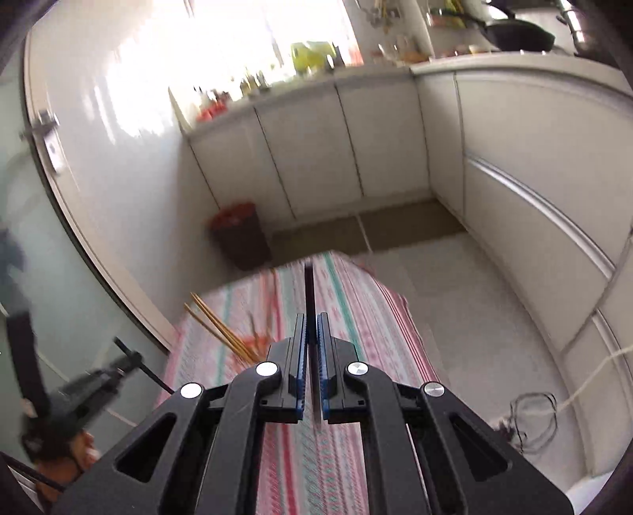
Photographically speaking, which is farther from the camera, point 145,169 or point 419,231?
point 419,231

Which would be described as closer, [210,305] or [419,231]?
[210,305]

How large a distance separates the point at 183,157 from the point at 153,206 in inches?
15.07

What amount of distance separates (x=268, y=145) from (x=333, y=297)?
34.79 inches

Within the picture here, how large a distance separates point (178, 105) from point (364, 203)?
1.16m

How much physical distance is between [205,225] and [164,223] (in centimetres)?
31.8

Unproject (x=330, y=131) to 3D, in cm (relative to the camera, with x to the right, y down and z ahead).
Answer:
(9.0, -63.1, 106.4)

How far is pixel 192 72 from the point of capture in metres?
1.09

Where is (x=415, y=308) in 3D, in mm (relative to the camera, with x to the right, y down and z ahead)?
(359, 163, 786)

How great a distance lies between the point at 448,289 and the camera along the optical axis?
79.5 centimetres

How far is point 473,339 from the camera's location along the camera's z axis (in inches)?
24.12

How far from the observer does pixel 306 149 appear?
44.16 inches

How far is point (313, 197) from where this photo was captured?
1290 mm

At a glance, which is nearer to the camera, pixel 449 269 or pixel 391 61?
pixel 449 269

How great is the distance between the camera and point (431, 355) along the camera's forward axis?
633 millimetres

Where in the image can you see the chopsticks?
(214, 323)

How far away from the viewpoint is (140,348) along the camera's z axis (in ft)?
1.63

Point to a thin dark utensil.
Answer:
(307, 285)

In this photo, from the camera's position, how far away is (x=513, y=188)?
1.688 ft
